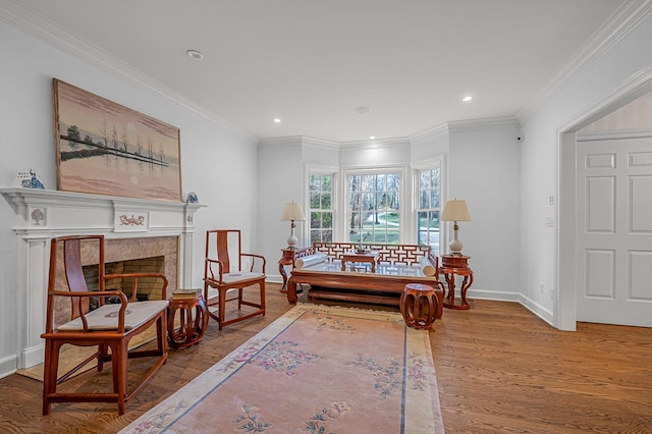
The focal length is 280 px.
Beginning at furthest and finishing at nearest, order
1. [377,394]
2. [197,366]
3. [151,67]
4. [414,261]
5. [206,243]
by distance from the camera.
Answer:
[414,261] > [206,243] > [151,67] > [197,366] > [377,394]

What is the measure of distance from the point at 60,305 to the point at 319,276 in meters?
2.51

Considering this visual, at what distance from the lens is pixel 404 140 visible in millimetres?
5004

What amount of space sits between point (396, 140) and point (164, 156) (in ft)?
12.2

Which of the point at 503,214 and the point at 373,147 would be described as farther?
the point at 373,147

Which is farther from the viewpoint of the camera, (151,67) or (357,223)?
(357,223)

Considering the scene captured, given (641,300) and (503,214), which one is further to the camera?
(503,214)

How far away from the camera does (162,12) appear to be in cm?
205

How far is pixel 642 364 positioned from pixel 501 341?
955 millimetres

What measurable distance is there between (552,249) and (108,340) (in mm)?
4058

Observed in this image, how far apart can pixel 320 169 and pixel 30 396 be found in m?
4.41

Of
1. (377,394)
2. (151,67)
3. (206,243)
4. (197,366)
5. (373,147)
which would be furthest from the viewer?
(373,147)

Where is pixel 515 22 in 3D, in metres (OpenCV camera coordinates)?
(1.46, -1.49, 2.12)

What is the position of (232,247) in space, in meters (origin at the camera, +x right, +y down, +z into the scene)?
(-1.52, 0.49, 4.50)

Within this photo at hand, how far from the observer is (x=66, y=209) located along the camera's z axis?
2.29 metres

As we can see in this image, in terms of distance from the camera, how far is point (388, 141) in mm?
5078

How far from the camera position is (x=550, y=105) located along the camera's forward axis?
3.12m

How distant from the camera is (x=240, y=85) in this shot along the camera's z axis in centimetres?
314

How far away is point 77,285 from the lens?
6.17 ft

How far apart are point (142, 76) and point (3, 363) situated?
275 cm

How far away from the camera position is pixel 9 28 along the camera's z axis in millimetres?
2018

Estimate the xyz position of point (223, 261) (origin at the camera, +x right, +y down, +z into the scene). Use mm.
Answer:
(-1295, 561, 3494)

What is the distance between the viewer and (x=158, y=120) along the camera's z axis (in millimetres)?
3223
